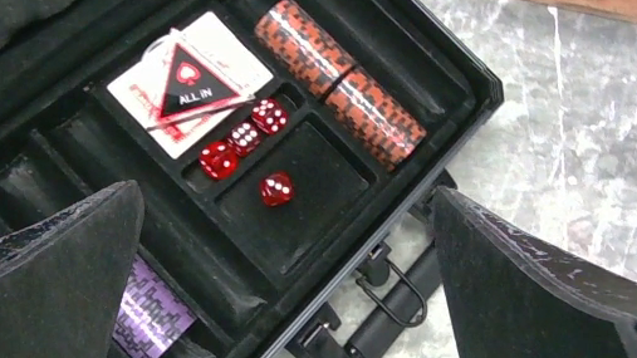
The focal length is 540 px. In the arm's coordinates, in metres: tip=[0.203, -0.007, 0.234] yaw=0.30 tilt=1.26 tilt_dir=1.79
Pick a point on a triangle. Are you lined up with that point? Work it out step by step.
Triangle: pixel (196, 88)
Where the gripper would land if lowered vertically: (214, 274)
Offset right in the picture ~ -0.022 m
Offset up in the picture ~ 0.112 m
Picture right, in the arm's axes = (cos(yaw), sin(yaw)) = (cos(0.30), sin(0.30)) = (0.955, 0.296)
Picture up, in the arm's axes = (-sin(yaw), cos(yaw)) = (-0.296, 0.955)
Move = offset right * picture right + offset up * picture up = -0.022 * (0.955, 0.296) + 0.112 * (-0.296, 0.955) = (-0.054, 0.100) m
New position = tip + move = (0.203, -0.007) + (-0.054, 0.100) = (0.149, 0.093) m
Length of the move = sqrt((-0.054)**2 + 0.100**2) = 0.114 m
Lined up (within 0.02 m)? 0.114 >= 0.02, so no
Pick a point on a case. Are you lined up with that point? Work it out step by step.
Case: pixel (18, 128)
Where the gripper would land if lowered vertically: (214, 274)
Offset right in the picture ~ -0.123 m
Offset up in the picture ~ 0.077 m
Picture right, in the arm's axes = (cos(yaw), sin(yaw)) = (cos(0.30), sin(0.30)) = (0.955, 0.296)
Picture up, in the arm's axes = (-sin(yaw), cos(yaw)) = (-0.296, 0.955)
Move = offset right * picture right + offset up * picture up = -0.123 * (0.955, 0.296) + 0.077 * (-0.296, 0.955) = (-0.140, 0.037) m
New position = tip + move = (0.203, -0.007) + (-0.140, 0.037) = (0.063, 0.030) m
Length of the move = sqrt((-0.140)**2 + 0.037**2) = 0.145 m
Lined up (within 0.02 m)? 0.145 >= 0.02, so no
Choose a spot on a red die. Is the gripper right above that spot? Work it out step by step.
Red die: pixel (217, 157)
Where the gripper would land if lowered vertically: (214, 274)
Offset right in the picture ~ -0.004 m
Offset up in the picture ~ 0.072 m
Picture right, in the arm's axes = (cos(yaw), sin(yaw)) = (cos(0.30), sin(0.30)) = (0.955, 0.296)
Picture up, in the arm's axes = (-sin(yaw), cos(yaw)) = (-0.296, 0.955)
Move = offset right * picture right + offset up * picture up = -0.004 * (0.955, 0.296) + 0.072 * (-0.296, 0.955) = (-0.025, 0.068) m
New position = tip + move = (0.203, -0.007) + (-0.025, 0.068) = (0.178, 0.061) m
Length of the move = sqrt((-0.025)**2 + 0.068**2) = 0.072 m
Lined up (within 0.02 m)? 0.072 >= 0.02, so no
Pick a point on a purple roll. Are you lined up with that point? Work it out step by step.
Purple roll: pixel (155, 318)
Where the gripper would land if lowered vertically: (214, 274)
Offset right in the picture ~ -0.033 m
Offset up in the picture ~ -0.028 m
Picture right, in the arm's axes = (cos(yaw), sin(yaw)) = (cos(0.30), sin(0.30)) = (0.955, 0.296)
Picture up, in the arm's axes = (-sin(yaw), cos(yaw)) = (-0.296, 0.955)
Move = offset right * picture right + offset up * picture up = -0.033 * (0.955, 0.296) + (-0.028) * (-0.296, 0.955) = (-0.023, -0.037) m
New position = tip + move = (0.203, -0.007) + (-0.023, -0.037) = (0.180, -0.044) m
Length of the move = sqrt((-0.023)**2 + (-0.037)**2) = 0.044 m
Lined up (within 0.02 m)? 0.044 >= 0.02, so no
